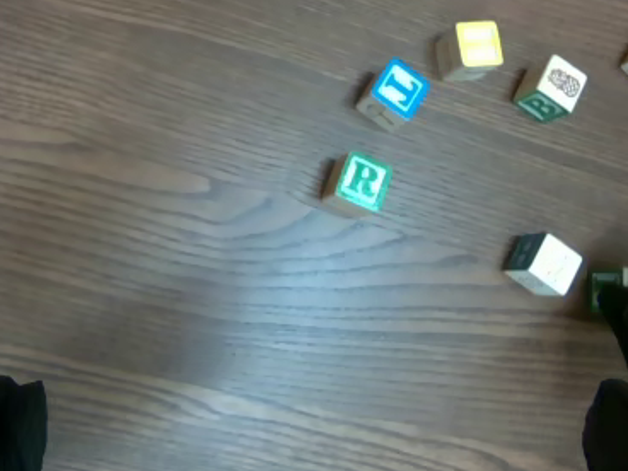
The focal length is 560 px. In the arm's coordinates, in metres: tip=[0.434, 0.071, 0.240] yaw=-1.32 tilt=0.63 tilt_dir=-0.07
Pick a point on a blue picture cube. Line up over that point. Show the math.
Blue picture cube: at (396, 91)
Where the gripper would land: (196, 326)
Offset right in the image ≈ 0.116 m
Offset up in the image ≈ 0.145 m
Image right, in the arm's axes = (cos(yaw), sin(yaw)) = (cos(-1.32), sin(-1.32)) = (0.248, -0.969)
Image up, in the arm's axes = (-sin(yaw), cos(yaw)) = (0.969, 0.248)
Move = offset right * image right + offset up * image up = 0.116 * (0.248, -0.969) + 0.145 * (0.969, 0.248) = (0.169, -0.076) m
Target = tip + move = (0.434, 0.071) + (0.169, -0.076) = (0.603, -0.005) m
Length of the move = sqrt(0.169^2 + (-0.076)^2) = 0.185 m
Lined up before the move (within 0.02 m)? 0.185 >= 0.02, so no
